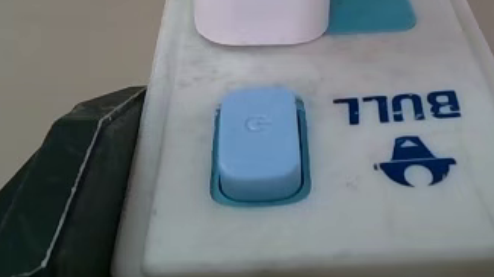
| object width the blue switch | 1.2 cm |
